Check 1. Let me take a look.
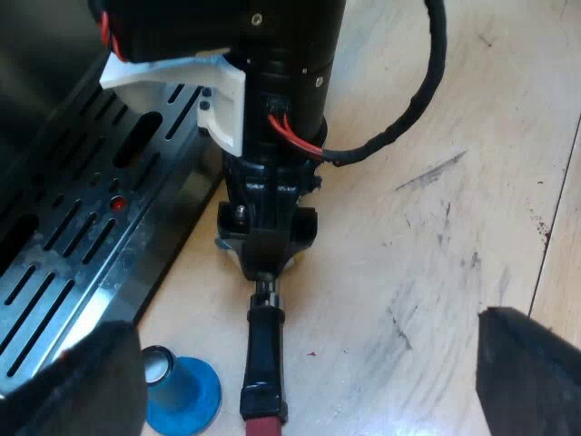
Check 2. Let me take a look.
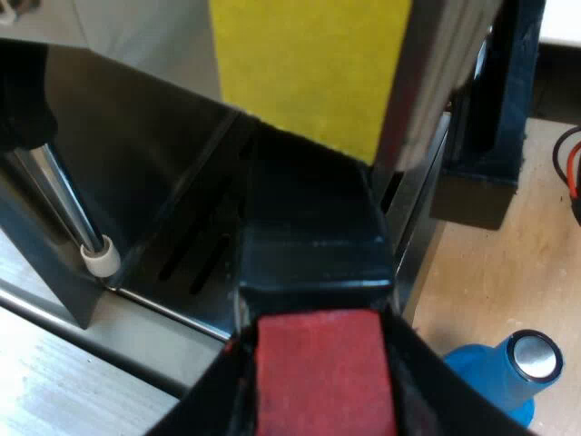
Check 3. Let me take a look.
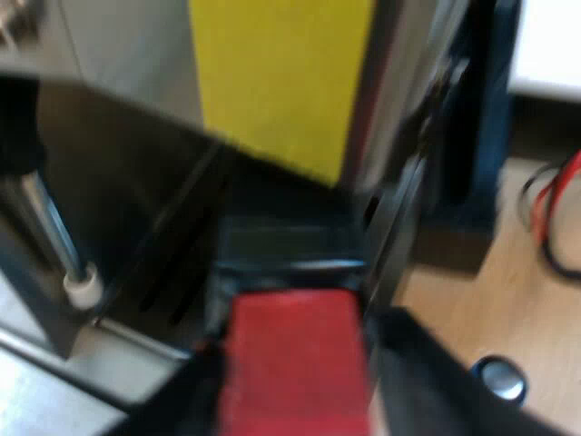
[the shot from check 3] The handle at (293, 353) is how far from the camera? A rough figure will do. 8 cm
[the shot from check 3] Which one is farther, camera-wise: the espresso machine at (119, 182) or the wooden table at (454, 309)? The wooden table
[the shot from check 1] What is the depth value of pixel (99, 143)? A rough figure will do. 41 cm
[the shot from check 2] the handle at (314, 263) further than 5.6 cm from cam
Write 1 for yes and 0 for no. 1
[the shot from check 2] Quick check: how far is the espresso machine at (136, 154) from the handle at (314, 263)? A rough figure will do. 16 cm
